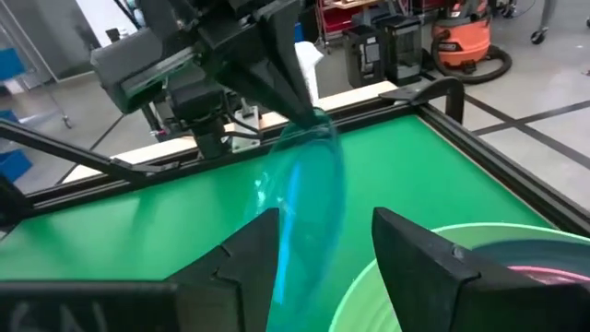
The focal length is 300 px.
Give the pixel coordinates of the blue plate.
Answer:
(309, 193)

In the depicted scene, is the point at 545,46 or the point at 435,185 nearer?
the point at 435,185

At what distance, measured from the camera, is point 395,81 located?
2714 millimetres

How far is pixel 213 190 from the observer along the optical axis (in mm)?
466

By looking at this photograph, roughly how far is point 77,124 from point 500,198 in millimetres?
4367

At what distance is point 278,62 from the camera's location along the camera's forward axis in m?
0.201

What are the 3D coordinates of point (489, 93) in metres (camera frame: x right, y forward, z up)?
(1.456, 2.224, 0.559)

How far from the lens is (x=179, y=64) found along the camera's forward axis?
0.166 m

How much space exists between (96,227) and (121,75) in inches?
15.87

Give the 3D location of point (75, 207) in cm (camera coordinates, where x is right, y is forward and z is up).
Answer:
(-39.1, 52.3, -7.1)

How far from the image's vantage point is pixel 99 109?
3.907 metres

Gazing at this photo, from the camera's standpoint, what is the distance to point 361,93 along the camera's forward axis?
63.3 cm

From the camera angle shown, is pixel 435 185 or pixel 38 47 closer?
pixel 435 185

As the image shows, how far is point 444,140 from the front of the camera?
0.432m

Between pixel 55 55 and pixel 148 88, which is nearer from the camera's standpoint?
pixel 148 88

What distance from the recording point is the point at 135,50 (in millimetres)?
153

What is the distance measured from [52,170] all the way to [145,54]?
10.760 ft

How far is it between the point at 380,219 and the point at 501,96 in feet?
8.505
